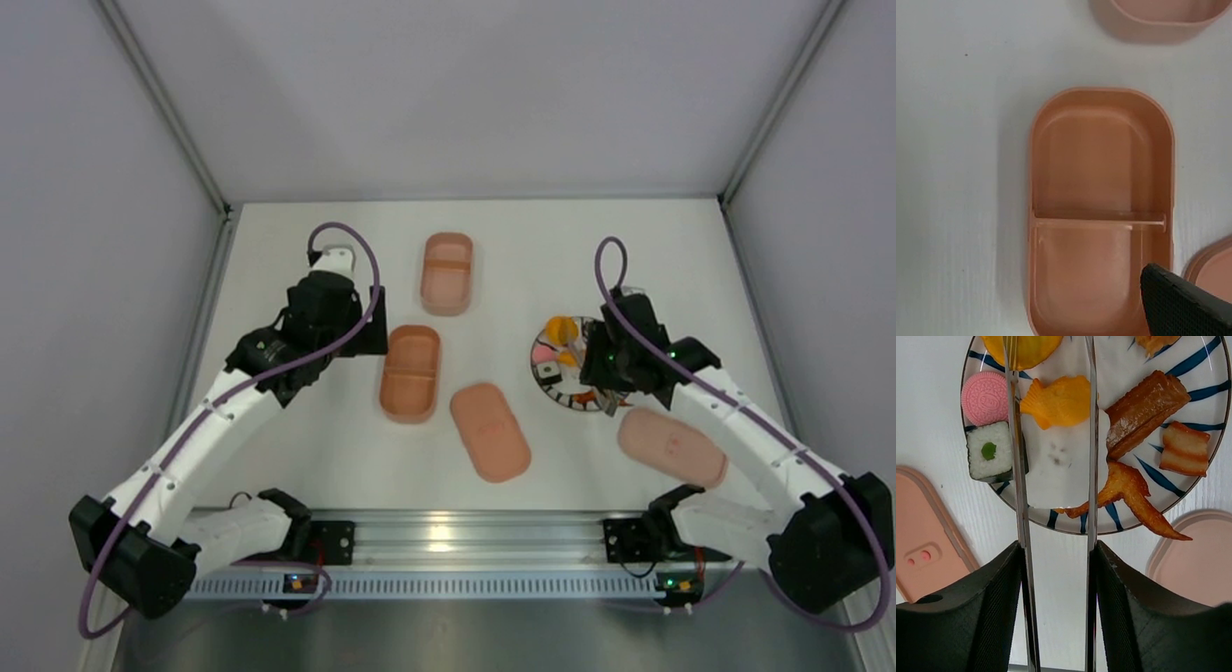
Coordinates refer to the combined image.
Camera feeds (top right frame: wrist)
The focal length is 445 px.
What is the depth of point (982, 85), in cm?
34.4
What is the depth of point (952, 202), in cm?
34.3
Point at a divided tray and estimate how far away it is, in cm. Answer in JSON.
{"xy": [1101, 224], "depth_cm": 32.6}
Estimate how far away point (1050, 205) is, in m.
0.34
